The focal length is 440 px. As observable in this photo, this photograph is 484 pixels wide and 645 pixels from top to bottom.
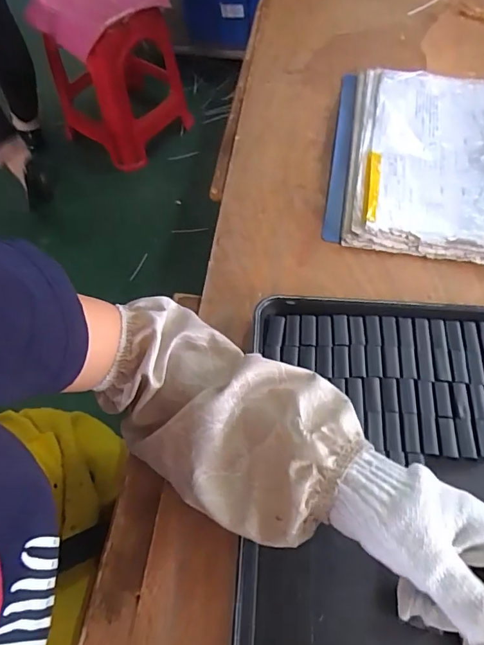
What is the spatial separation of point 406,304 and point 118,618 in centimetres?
35.9

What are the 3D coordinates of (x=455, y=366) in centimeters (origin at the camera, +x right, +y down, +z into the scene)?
(19.4, 3.9, 39.5)

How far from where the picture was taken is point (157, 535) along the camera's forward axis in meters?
0.352

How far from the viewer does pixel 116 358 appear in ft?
1.145

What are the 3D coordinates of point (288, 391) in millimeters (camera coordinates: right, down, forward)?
(33, 48, 311)

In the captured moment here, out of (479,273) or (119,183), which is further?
(119,183)

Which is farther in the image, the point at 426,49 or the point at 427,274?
the point at 426,49

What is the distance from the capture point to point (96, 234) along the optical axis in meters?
1.447

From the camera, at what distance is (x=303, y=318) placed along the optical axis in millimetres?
423

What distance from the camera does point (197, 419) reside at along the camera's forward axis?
1.005 feet

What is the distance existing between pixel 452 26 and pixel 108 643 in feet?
2.996

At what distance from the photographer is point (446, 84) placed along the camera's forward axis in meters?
0.591

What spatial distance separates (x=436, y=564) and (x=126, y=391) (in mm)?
242

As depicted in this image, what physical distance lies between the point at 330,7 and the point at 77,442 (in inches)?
31.07

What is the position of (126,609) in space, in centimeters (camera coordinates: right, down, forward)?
(-8.8, 21.9, 34.2)

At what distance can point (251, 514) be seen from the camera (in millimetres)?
296

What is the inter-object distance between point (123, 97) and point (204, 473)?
132.5 cm

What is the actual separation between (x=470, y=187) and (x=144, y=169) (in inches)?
51.13

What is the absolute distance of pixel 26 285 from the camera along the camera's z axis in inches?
11.02

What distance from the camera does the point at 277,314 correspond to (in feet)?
1.401

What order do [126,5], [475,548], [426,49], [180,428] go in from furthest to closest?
[126,5] → [426,49] → [180,428] → [475,548]

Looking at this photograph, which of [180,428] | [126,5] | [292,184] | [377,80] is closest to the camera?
[180,428]

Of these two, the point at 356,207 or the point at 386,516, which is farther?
the point at 356,207
